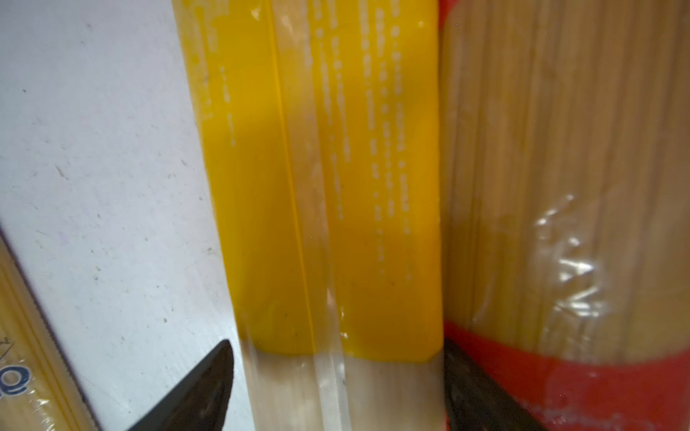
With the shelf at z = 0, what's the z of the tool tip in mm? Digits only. 20
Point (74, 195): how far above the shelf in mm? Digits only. 0
